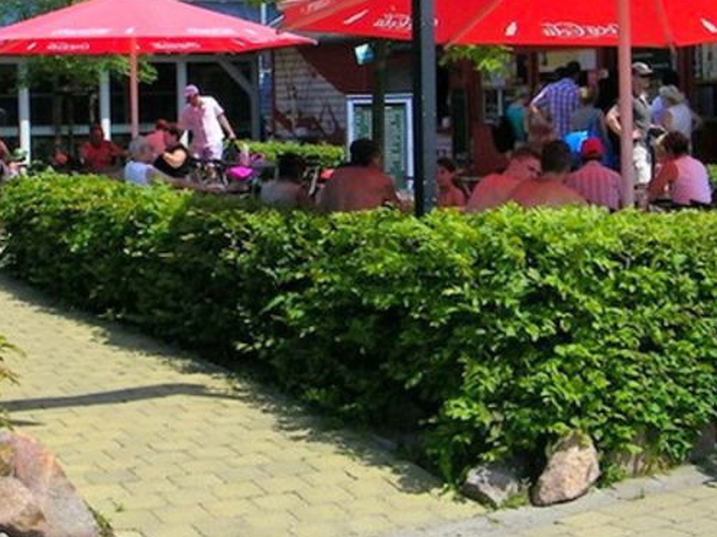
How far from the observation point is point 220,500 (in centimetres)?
587

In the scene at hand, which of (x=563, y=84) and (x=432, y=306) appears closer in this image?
(x=432, y=306)

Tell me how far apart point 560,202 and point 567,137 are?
24.0 feet

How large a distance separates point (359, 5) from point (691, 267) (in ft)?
11.5

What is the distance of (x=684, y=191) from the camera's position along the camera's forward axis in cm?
901

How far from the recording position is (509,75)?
2130 cm

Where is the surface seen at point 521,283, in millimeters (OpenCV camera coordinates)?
(707, 61, 5921)

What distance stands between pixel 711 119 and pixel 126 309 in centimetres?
1055

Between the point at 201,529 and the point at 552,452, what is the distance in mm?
1550

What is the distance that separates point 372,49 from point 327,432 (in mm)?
11563

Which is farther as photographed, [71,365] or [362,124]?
[362,124]

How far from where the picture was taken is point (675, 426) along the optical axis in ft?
20.3

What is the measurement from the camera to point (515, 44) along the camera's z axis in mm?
11121

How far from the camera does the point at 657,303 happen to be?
20.1 feet

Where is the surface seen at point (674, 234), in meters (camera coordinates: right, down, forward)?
(1.46, -0.16, 6.30)

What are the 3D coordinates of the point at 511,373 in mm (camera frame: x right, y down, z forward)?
(660, 448, 5936)

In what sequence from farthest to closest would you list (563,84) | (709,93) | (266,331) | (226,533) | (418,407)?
(709,93), (563,84), (266,331), (418,407), (226,533)

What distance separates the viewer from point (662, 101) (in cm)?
1429

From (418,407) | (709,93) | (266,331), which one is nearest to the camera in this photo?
(418,407)

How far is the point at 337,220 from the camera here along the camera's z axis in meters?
7.18

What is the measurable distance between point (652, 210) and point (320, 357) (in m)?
2.35

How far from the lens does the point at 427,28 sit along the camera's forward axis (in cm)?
737

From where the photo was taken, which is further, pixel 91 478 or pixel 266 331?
pixel 266 331
